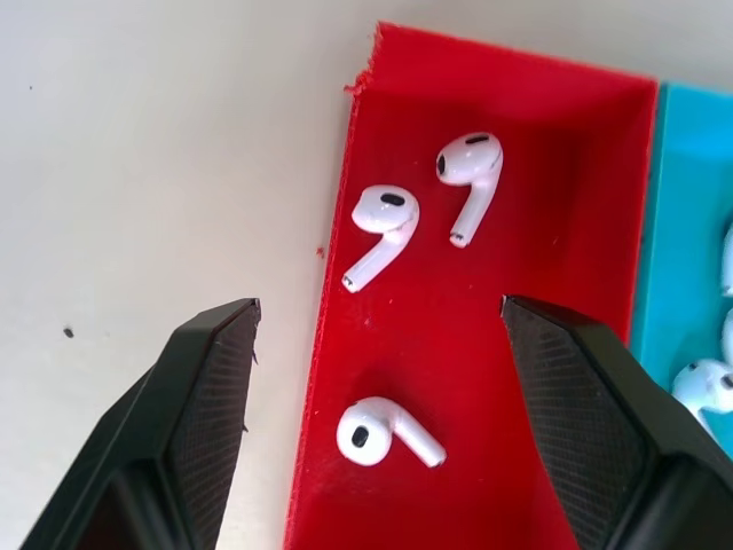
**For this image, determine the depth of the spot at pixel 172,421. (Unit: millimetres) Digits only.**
61

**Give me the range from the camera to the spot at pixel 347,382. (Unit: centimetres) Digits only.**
18.2

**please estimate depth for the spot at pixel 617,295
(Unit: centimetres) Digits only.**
15.7

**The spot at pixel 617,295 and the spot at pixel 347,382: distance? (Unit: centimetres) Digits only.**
10.5

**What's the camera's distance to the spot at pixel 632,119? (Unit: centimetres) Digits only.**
16.2

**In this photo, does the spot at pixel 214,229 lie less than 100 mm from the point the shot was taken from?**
No.

